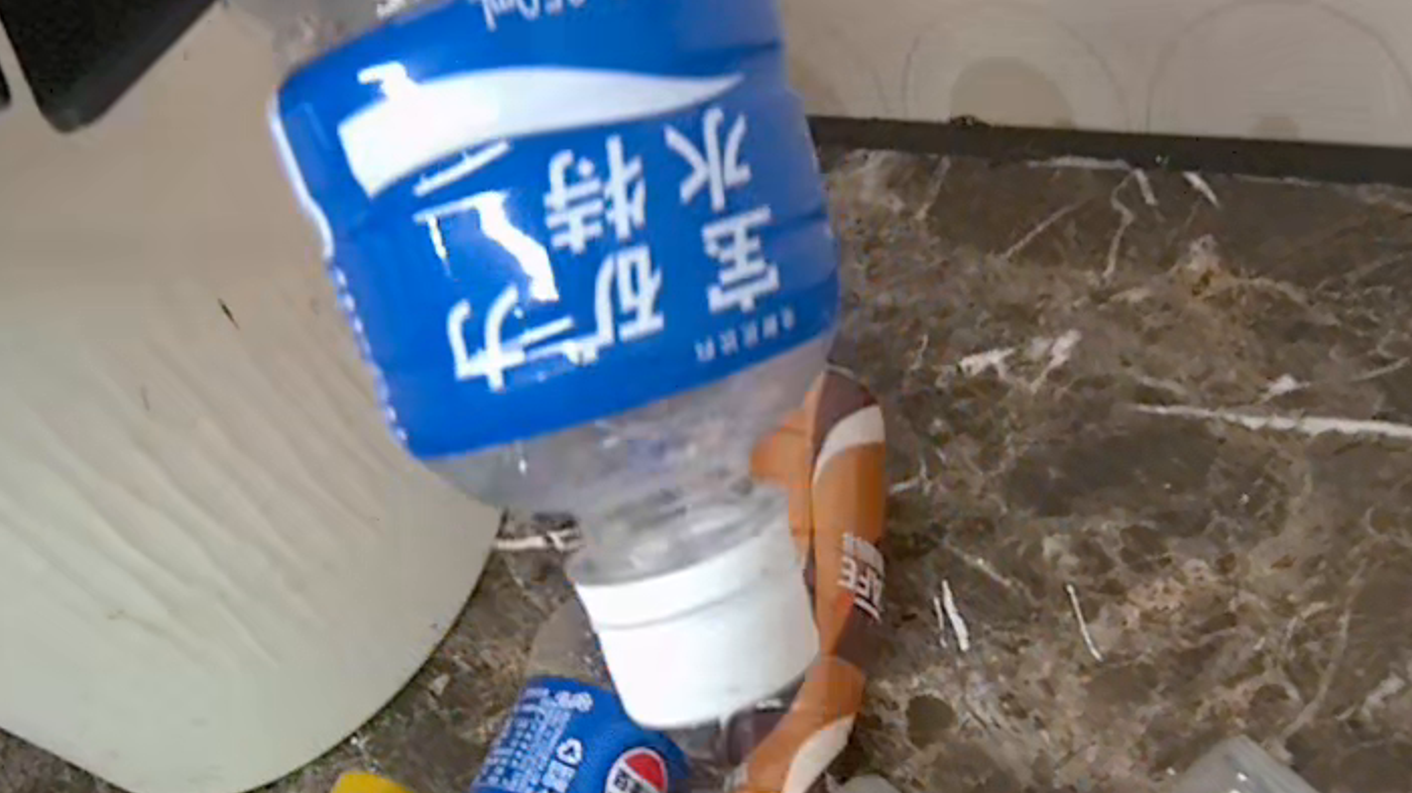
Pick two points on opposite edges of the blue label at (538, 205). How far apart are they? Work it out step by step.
Real size ≈ 6.1 cm
Edge pixels: (335, 282), (799, 108)
Size in pixels = √((799 − 335)² + (282 − 108)²) = 496 px
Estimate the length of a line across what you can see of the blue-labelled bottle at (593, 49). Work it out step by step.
Real size ≈ 6.1 cm
Edge pixels: (282, 133), (775, 0)
Size in pixels = √((775 − 282)² + (133 − 0)²) = 511 px
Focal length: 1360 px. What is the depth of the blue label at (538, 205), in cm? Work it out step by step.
Depth = focal length × real size ÷ size in pixels = 1360 × 6.1 ÷ 496 = 16.7 cm
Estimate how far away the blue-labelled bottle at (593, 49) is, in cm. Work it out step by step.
Depth = focal length × real size ÷ size in pixels = 1360 × 6.1 ÷ 511 = 16.2 cm
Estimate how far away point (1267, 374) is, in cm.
44.2
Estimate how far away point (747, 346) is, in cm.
16.7
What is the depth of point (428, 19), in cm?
15.1
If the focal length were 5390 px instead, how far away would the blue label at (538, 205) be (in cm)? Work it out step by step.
Depth = focal length × real size ÷ size in pixels = 5390 × 6.1 ÷ 496 = 66.3 cm
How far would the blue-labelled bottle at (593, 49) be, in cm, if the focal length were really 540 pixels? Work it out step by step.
Depth = focal length × real size ÷ size in pixels = 540 × 6.1 ÷ 511 = 6.4 cm
